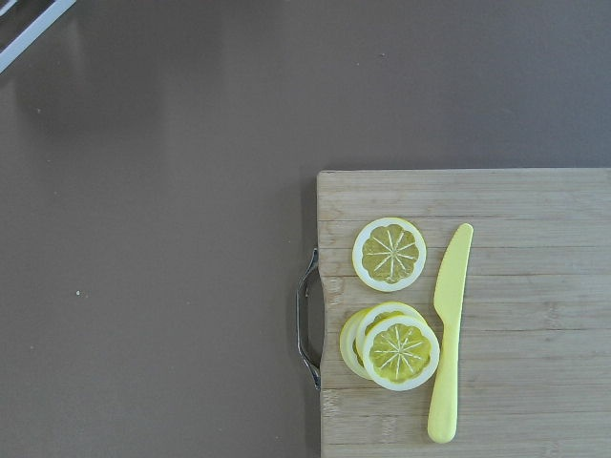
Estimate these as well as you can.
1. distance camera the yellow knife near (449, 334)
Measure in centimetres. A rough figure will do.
35 centimetres
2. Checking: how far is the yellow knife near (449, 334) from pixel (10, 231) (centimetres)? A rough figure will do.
36 centimetres
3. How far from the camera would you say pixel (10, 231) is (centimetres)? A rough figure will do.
36 centimetres
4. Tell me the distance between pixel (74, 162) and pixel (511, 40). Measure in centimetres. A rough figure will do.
37 centimetres
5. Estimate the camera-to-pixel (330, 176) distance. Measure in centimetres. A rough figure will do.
35 centimetres
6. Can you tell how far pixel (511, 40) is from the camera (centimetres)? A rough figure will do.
37 centimetres
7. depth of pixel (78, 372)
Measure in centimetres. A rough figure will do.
36 centimetres
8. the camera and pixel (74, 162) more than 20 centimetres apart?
yes
